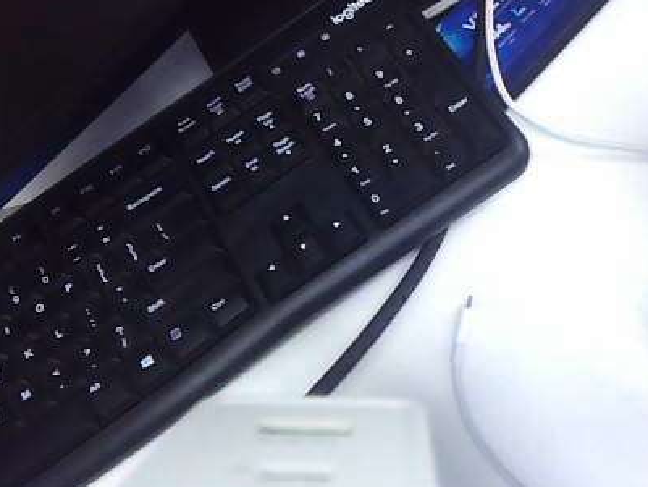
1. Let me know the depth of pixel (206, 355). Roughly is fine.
36 centimetres
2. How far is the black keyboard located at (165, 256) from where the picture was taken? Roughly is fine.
38 centimetres
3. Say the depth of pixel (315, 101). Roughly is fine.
39 centimetres
